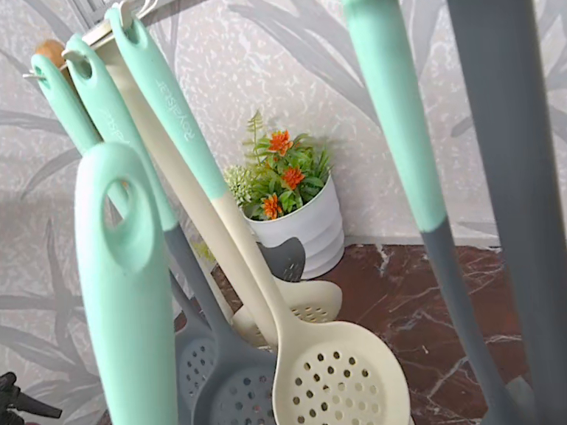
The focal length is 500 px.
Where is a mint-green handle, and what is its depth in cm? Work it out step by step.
Position in the image: (122, 254)
Edge pixels: (90, 334), (172, 326)
Apparent size = sqrt((172 - 90)^2 + (334 - 326)^2) = 82 px
True size: about 1.9 cm
Depth = focal length * true size / apparent size = 500 * 1.9 / 82 = 11.6 cm
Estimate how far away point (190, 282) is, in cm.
34.0
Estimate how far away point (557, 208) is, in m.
0.154
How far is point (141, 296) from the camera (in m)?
0.111
